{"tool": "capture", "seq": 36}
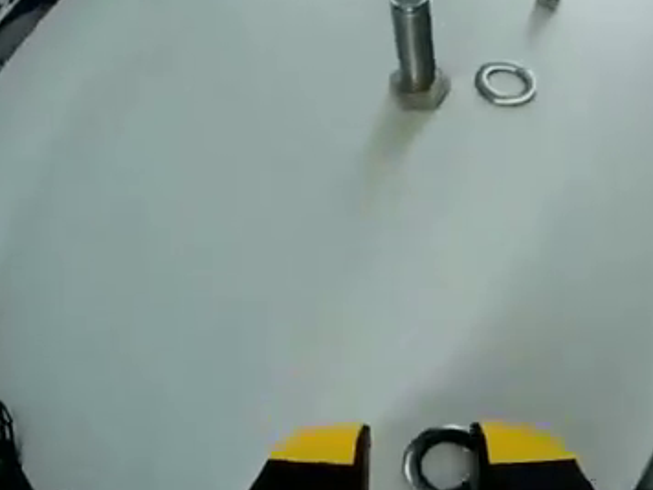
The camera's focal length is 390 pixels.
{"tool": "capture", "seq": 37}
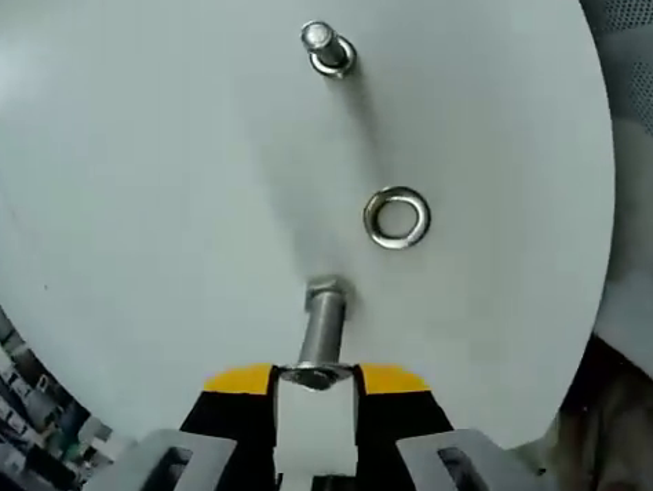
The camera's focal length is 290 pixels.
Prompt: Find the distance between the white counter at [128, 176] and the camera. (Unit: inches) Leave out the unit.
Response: 6.3

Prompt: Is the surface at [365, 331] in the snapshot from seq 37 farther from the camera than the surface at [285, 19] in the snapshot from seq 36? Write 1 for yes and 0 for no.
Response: 0

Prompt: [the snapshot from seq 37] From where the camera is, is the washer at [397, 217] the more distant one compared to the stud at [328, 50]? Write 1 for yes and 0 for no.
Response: 1

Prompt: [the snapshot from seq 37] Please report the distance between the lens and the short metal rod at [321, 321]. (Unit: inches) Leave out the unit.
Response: 6.1

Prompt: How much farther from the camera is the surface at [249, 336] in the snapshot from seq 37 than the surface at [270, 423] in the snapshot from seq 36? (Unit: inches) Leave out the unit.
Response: 1.7

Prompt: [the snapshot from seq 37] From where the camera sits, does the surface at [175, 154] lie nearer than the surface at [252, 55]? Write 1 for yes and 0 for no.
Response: 0

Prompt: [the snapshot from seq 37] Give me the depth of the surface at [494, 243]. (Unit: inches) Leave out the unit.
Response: 6.0

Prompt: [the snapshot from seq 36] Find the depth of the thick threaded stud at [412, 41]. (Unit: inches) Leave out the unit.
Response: 6.3

